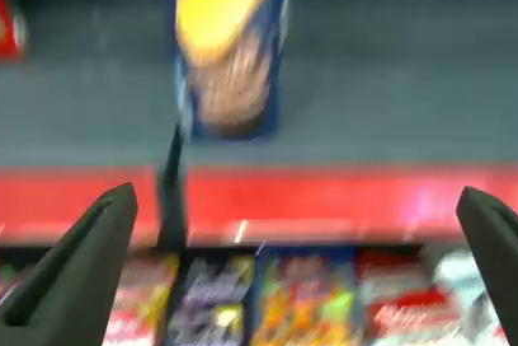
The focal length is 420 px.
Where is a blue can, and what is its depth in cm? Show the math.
Location: (229, 59)
Edge pixels: (175, 59), (278, 59)
Span in the image = 278 - 175 = 103 px
Physical span ≈ 5.7 cm
Depth = focal length × physical span / span in the image = 420 × 5.7 / 103 = 23.2 cm
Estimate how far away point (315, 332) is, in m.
0.590
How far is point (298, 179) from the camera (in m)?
0.246
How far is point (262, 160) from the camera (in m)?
0.249
